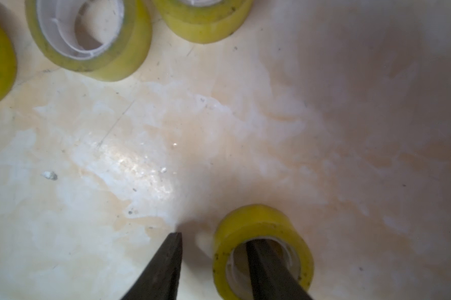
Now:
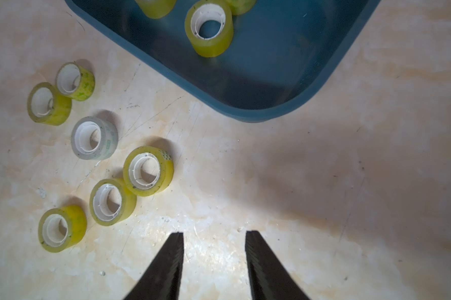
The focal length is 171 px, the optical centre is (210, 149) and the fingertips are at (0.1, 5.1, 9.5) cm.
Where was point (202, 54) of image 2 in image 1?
out of view
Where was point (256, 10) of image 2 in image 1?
out of view
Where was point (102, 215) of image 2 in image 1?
[61, 45]
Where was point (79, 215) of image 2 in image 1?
out of view
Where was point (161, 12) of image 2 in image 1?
out of view
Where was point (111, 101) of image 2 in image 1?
out of view
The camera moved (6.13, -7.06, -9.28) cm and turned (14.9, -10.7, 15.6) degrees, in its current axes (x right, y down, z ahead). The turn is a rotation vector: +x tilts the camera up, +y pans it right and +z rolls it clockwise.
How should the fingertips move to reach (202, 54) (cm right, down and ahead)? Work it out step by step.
Match in image 1: out of view, so can't triangulate
Depth ≈ 18.6 cm
Right of the camera ≈ -0.9 cm
Down from the camera ≈ -9.7 cm
Offset = (right, down, depth) - fingertips = (-0.9, -9.7, 18.6) - (0.1, 5.1, 9.5) = (-1.0, -14.8, 9.1) cm
Between the fingers? no
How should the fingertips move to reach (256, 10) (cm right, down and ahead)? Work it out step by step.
Match in image 1: out of view, so can't triangulate
Depth ≈ 18.2 cm
Right of the camera ≈ 4.9 cm
Down from the camera ≈ -13.8 cm
Offset = (right, down, depth) - fingertips = (4.9, -13.8, 18.2) - (0.1, 5.1, 9.5) = (4.8, -18.9, 8.7) cm
Between the fingers? no
